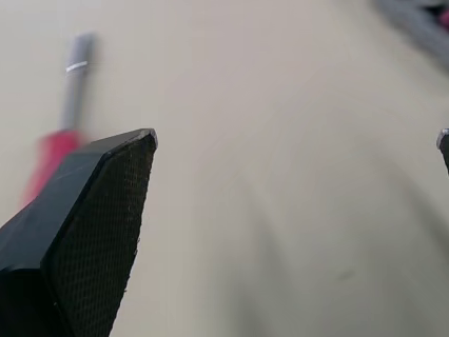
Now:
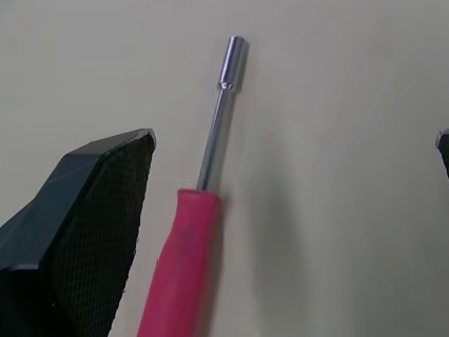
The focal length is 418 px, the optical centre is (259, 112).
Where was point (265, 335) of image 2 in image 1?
hidden
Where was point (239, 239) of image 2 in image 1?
hidden
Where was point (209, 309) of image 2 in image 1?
hidden
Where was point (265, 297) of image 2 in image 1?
hidden
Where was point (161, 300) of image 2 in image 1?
hidden
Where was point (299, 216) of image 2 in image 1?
hidden
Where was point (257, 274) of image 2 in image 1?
hidden
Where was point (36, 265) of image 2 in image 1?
on the gripper
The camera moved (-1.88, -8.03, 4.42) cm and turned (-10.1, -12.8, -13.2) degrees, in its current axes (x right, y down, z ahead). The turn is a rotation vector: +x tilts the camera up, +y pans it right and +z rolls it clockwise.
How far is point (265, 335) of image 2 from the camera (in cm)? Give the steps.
In image 1: hidden, so can't triangulate
Depth by eye ≈ 15.7 cm
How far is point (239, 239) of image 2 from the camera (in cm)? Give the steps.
In image 1: hidden, so can't triangulate
Depth by eye ≈ 17.5 cm
